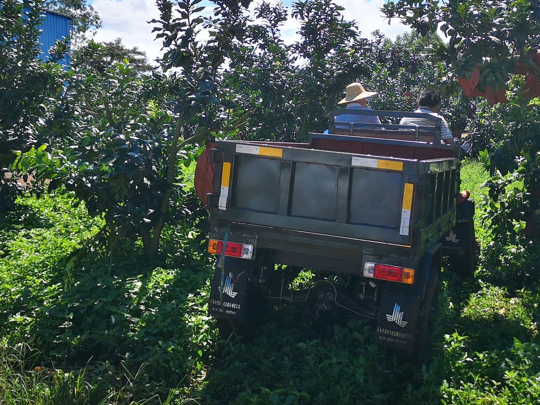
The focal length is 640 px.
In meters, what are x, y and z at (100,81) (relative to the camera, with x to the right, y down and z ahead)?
(-2.15, -1.56, 8.28)

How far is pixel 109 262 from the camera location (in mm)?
6877

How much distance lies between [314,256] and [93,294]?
203 centimetres

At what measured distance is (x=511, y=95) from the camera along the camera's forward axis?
24.6 feet

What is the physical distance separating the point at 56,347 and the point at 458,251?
4.35 meters

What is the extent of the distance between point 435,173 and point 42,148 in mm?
3714

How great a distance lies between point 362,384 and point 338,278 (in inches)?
78.1

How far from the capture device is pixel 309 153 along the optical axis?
16.2ft

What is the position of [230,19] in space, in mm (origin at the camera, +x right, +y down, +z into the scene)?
(-455, -2116, 7321)

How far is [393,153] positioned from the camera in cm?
612

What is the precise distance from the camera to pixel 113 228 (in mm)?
7237

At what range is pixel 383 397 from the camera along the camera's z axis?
4581 millimetres

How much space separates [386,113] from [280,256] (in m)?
2.98

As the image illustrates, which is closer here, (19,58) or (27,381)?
(27,381)

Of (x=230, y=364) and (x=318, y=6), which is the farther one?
(x=318, y=6)

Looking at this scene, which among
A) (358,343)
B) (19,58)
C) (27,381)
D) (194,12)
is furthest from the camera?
(19,58)

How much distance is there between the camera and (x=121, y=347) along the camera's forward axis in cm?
521

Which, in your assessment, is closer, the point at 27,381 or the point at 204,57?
the point at 27,381

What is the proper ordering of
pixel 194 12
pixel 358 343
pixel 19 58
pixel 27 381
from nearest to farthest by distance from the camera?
pixel 27 381 < pixel 358 343 < pixel 194 12 < pixel 19 58

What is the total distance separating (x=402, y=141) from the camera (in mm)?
6213

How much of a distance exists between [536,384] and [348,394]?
1262 mm

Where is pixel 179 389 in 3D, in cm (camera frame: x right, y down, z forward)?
(-64, 133, 475)

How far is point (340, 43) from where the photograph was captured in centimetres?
1072
